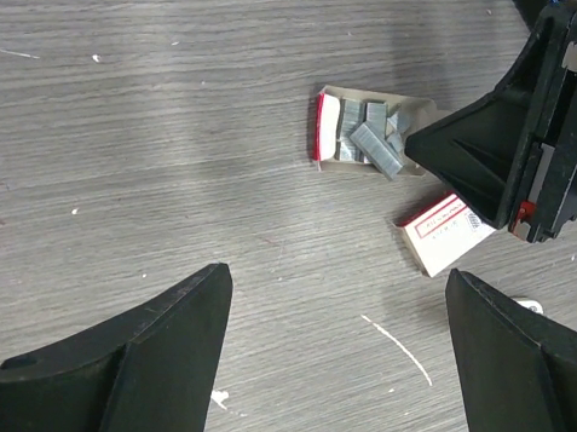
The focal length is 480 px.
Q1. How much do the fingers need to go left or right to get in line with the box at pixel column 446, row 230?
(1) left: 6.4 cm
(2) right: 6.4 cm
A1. (2)

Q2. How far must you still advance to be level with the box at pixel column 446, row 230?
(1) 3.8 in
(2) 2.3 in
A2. (1)

